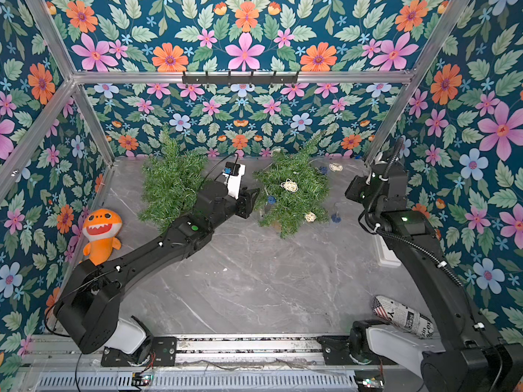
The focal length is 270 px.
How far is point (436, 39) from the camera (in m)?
0.839
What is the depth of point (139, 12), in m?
0.801
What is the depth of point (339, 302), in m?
0.845
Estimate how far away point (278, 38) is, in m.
0.859
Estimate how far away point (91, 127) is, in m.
1.100
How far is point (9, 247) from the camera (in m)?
0.716
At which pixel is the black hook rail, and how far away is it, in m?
(229, 79), 0.929 m
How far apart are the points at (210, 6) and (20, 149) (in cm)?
65.8
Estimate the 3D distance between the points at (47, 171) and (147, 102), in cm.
42.3
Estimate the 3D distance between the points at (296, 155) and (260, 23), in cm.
43.4
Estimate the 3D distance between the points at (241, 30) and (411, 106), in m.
0.681
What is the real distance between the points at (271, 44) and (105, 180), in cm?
88.1
